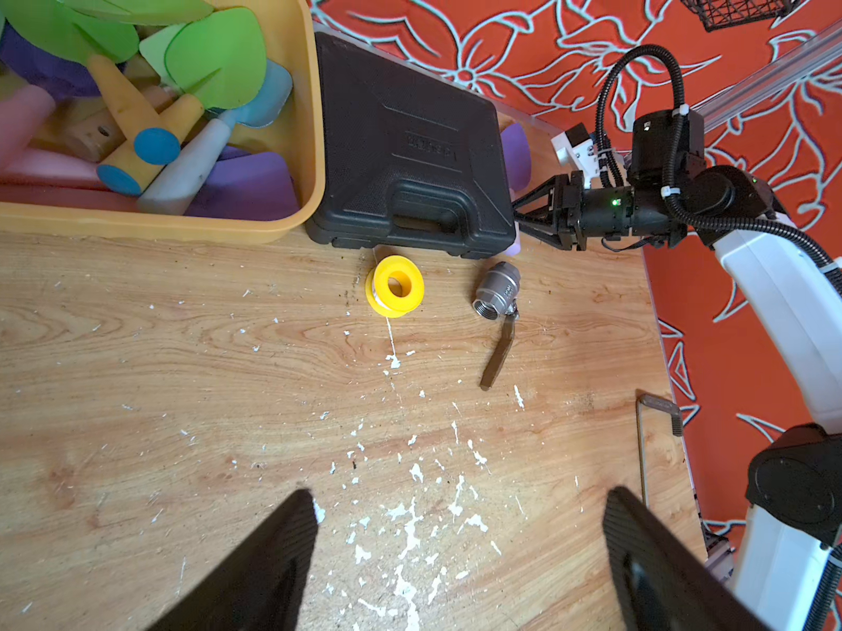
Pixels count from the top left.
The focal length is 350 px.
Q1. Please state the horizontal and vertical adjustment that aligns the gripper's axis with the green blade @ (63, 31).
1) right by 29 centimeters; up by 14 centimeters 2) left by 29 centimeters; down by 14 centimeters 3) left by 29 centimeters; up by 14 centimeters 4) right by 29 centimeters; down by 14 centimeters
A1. 3) left by 29 centimeters; up by 14 centimeters

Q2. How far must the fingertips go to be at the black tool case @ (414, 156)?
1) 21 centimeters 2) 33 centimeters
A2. 2) 33 centimeters

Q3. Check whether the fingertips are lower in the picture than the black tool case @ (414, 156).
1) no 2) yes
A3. 2) yes

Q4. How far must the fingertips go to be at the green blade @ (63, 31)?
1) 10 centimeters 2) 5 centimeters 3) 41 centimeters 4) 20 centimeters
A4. 3) 41 centimeters

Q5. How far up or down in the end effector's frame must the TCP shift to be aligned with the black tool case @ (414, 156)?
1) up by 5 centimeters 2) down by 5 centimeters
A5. 1) up by 5 centimeters

